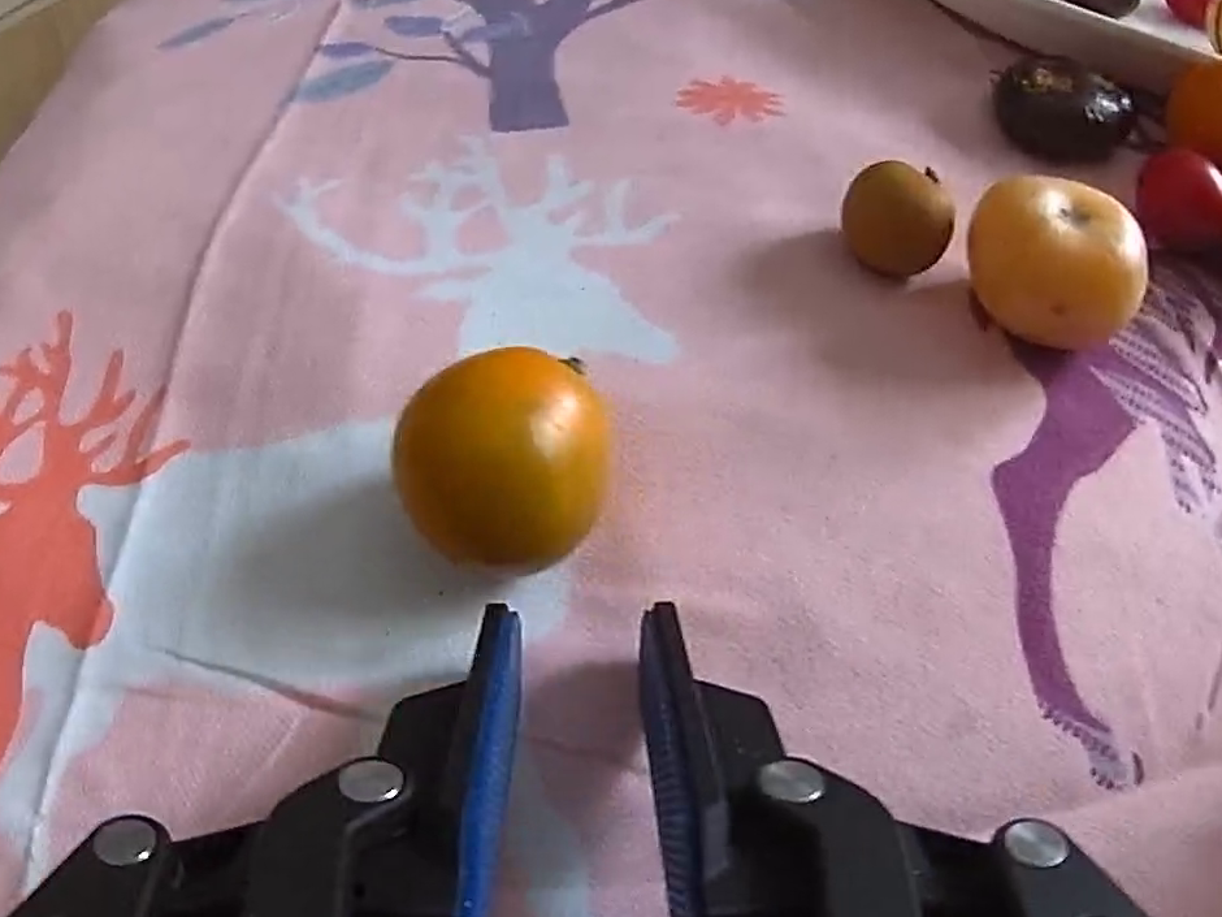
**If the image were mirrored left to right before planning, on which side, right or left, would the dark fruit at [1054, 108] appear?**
left

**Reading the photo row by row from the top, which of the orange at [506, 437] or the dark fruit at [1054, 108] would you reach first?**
the dark fruit

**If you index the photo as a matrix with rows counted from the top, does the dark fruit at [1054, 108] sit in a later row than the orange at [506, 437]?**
no

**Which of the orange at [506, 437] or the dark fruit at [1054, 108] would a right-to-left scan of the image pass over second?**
the orange

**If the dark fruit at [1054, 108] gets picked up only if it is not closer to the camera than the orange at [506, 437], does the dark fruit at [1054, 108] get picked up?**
yes

